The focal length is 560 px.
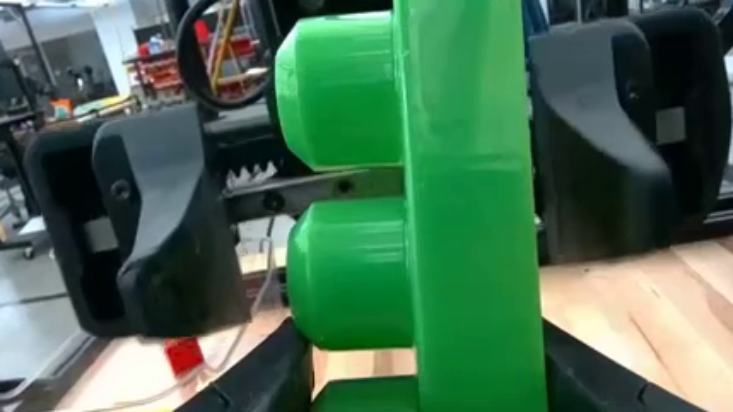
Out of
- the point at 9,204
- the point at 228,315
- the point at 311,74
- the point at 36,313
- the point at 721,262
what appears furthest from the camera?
the point at 9,204

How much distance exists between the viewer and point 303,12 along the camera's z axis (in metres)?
0.167

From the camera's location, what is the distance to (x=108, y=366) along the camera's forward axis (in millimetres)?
562

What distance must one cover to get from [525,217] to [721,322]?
456 millimetres

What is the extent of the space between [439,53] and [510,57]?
0.010 metres

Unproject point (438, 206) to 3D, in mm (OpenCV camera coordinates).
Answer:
(11, 0, 84)

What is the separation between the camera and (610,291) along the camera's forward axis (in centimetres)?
51.9

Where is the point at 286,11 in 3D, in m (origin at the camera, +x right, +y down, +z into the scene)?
(-0.024, -0.057, 0.167)

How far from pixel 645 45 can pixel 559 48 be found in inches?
0.85

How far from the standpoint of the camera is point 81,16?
4.366m

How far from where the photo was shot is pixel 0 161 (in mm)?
3774

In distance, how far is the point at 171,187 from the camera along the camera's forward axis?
0.131 meters

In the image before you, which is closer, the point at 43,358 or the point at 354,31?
the point at 354,31

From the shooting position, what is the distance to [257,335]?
56.3 centimetres

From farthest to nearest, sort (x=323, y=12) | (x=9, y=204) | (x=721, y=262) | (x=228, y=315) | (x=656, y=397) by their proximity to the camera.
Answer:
1. (x=9, y=204)
2. (x=721, y=262)
3. (x=323, y=12)
4. (x=228, y=315)
5. (x=656, y=397)

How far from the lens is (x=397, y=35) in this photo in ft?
0.287

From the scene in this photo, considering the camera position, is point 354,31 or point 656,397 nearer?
point 656,397

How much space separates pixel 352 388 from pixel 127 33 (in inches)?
195.46

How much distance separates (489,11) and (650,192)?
49 mm

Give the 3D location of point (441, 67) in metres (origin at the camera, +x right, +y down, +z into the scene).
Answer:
(0.011, -0.021, 0.085)

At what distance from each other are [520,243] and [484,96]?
0.074ft

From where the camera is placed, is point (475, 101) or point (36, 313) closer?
point (475, 101)

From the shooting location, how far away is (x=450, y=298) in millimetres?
83
